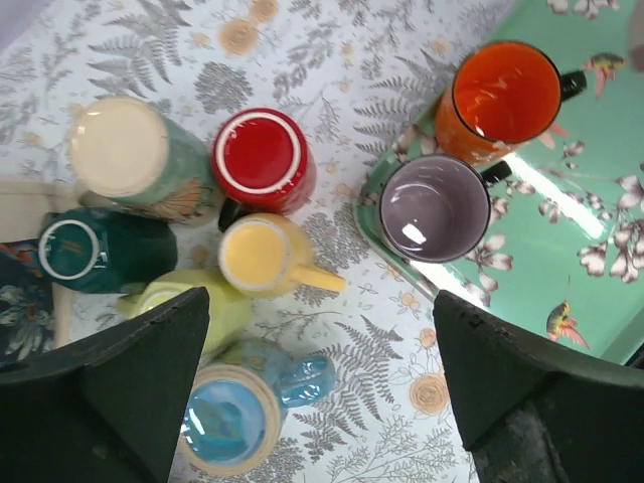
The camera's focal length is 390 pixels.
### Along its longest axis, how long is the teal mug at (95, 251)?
122 millimeters

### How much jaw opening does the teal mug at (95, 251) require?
67 millimeters

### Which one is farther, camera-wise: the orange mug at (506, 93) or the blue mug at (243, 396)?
the orange mug

